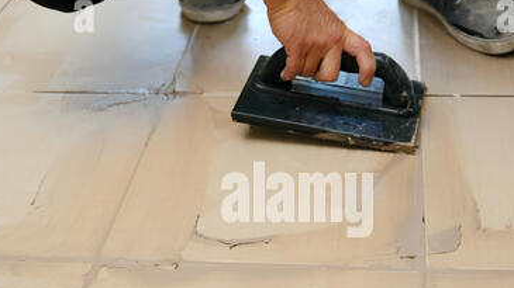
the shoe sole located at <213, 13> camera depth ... 1.65 metres
